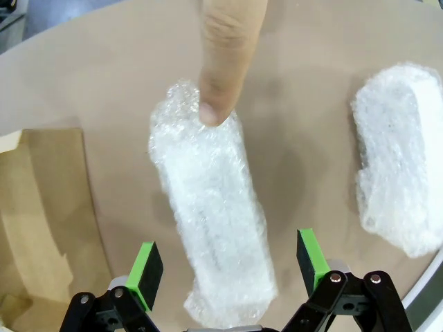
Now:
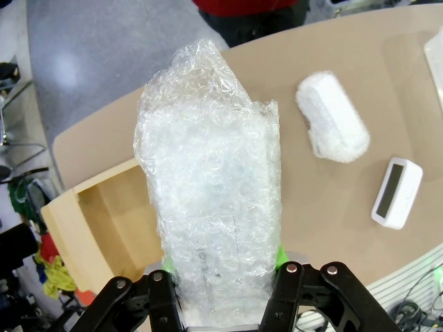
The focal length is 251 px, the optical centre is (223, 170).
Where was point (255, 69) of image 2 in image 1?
[288, 24]
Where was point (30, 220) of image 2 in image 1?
out of view
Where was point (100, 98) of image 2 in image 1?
hidden
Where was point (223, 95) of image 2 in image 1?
moved
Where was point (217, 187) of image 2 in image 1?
moved
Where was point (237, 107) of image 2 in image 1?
moved
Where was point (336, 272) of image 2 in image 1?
on the gripper
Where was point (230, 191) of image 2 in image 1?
moved
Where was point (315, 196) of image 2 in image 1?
hidden
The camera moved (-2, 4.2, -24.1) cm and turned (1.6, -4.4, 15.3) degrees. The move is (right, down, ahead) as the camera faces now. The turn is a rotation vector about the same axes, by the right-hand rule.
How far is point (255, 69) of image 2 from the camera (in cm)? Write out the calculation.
Match in image 1: (288, 24)
Lens distortion: too large to triangulate
Estimated depth ≈ 45.2 cm
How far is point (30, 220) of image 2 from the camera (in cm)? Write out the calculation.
Match in image 1: out of view, so can't triangulate
Estimated depth ≈ 136.6 cm
